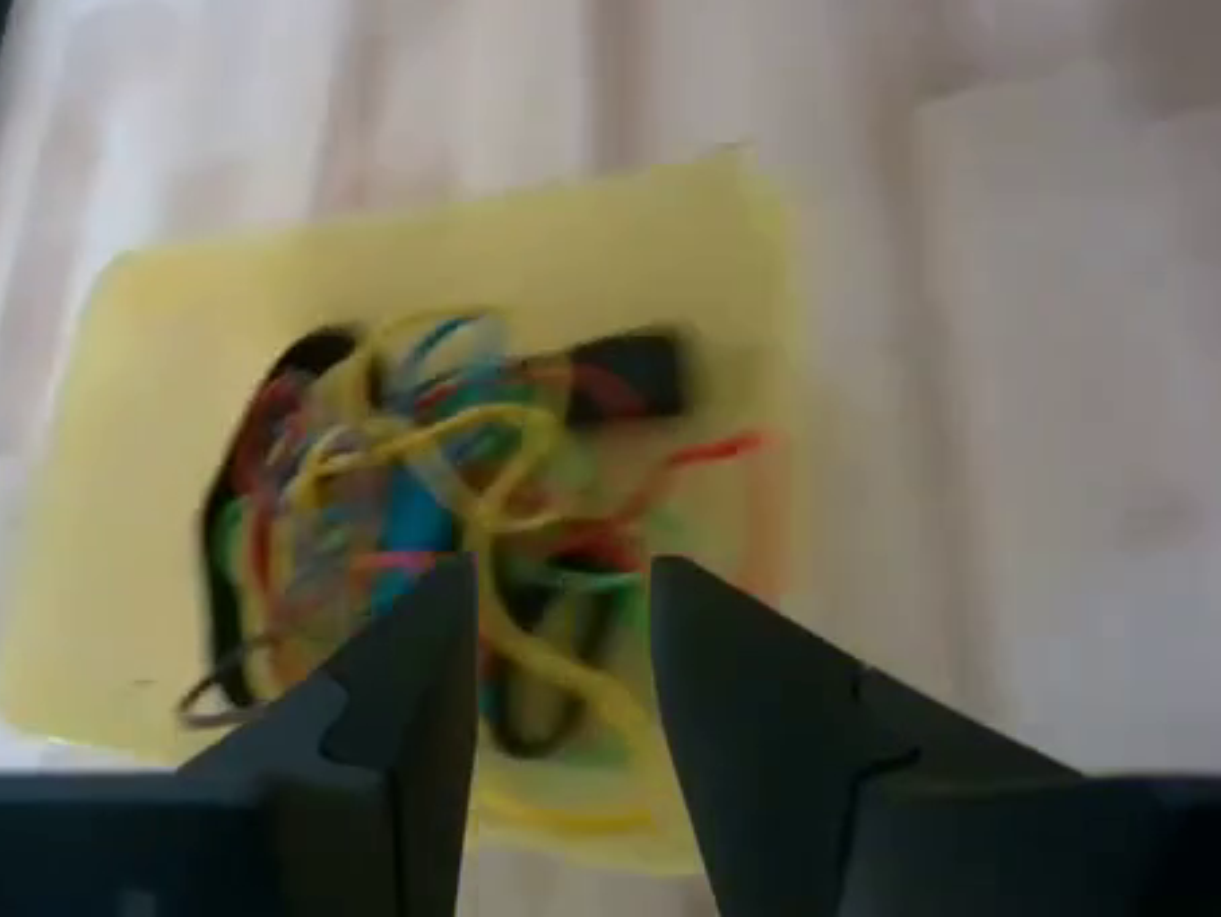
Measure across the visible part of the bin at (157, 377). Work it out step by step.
Physical size ≈ 18.8 cm
Edges: (66, 371), (792, 538)
Size in the image = √((792 - 66)² + (538 - 371)²) = 745 px
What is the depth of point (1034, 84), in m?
0.208
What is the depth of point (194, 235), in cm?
32.5
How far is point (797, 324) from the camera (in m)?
0.216
